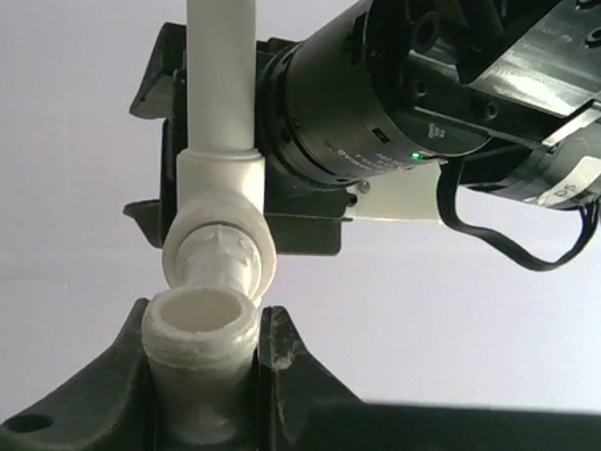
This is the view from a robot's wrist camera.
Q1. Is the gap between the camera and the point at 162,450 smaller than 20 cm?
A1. Yep.

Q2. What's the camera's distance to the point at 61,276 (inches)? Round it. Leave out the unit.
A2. 27

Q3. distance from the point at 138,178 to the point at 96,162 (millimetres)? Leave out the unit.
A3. 56

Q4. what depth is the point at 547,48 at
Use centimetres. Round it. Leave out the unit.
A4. 14

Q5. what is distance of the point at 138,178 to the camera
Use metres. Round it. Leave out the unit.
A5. 0.71

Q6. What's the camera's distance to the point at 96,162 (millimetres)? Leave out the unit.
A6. 705

